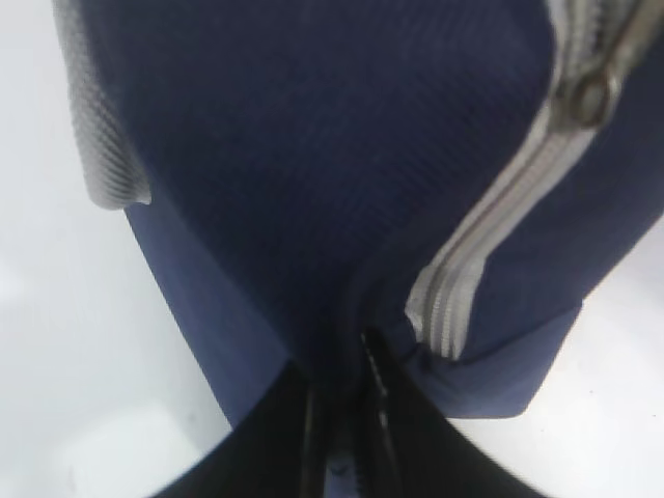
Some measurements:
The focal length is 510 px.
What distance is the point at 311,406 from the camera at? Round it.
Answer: That's 8 centimetres.
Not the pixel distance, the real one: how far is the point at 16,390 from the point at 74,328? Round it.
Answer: About 3 centimetres, straight-line.
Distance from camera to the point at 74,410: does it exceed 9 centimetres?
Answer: yep
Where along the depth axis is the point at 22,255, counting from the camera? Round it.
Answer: It's roughly 23 centimetres from the lens.
